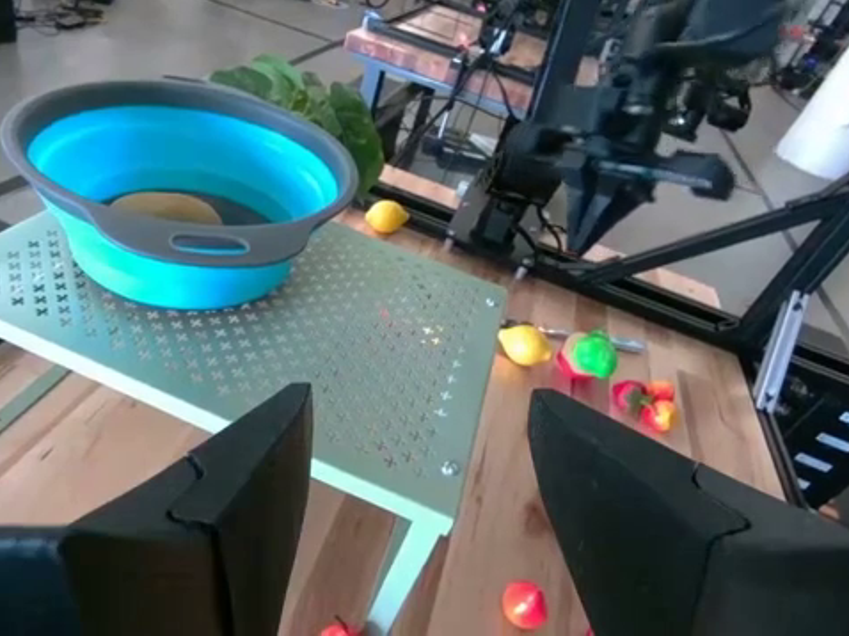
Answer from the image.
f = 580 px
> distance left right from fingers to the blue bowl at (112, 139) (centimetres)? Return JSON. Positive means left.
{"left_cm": 18.4}
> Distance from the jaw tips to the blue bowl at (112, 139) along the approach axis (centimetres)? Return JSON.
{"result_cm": 30.8}
